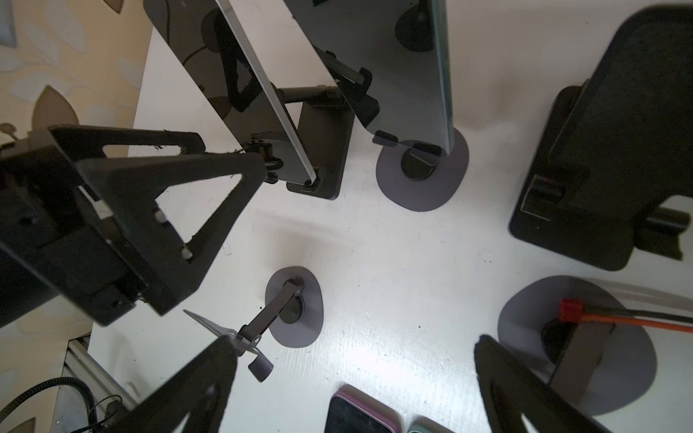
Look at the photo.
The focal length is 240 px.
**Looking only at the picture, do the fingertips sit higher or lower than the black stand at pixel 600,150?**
The fingertips are lower in the picture.

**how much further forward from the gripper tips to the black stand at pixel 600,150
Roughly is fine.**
That'd be 5 centimetres.

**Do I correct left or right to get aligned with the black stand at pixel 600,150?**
Hmm, right.

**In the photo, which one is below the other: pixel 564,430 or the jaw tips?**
Pixel 564,430 appears below the jaw tips in the photo.

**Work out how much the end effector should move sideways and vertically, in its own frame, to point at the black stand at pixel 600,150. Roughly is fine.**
Move the gripper 12 centimetres to the right and 6 centimetres up.

